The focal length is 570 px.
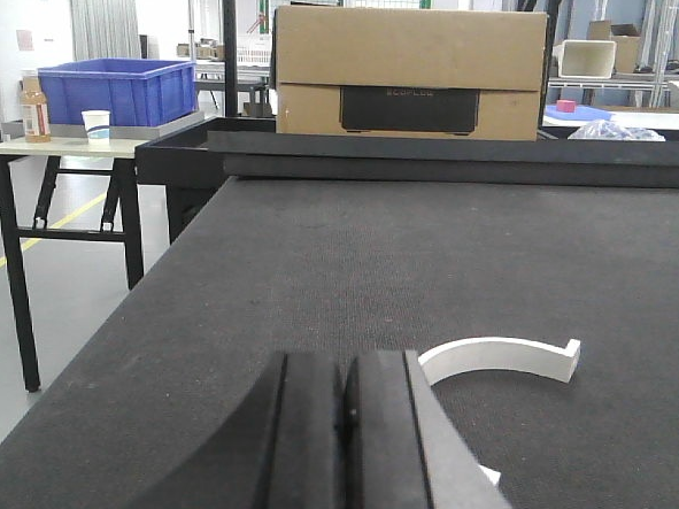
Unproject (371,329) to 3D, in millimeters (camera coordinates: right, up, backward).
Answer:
(27, -63, -486)

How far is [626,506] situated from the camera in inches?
12.22

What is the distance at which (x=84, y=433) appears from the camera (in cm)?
36.0

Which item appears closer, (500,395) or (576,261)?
(500,395)

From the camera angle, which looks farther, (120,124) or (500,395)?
(120,124)

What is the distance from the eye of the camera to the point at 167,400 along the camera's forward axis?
391mm

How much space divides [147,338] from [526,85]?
75.9 centimetres

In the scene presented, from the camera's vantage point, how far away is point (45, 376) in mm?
1652

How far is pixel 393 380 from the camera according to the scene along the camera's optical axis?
3.96 inches

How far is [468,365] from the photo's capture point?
427 millimetres

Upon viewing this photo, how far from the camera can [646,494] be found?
0.318 metres

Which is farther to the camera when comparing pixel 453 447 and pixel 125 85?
pixel 125 85

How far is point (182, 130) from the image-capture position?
161.3cm

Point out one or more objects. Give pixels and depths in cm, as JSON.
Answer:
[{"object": "paper cup", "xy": [95, 125], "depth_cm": 141.0}, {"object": "brown bottle", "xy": [32, 106], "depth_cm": 139.7}, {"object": "side table", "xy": [60, 149], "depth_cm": 137.6}, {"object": "blue bin", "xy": [118, 90], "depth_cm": 147.7}]

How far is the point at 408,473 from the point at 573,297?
524mm

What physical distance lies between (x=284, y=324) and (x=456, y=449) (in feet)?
1.349

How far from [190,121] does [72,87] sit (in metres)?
0.376

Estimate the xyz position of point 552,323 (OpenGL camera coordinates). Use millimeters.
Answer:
(186, -60, -504)
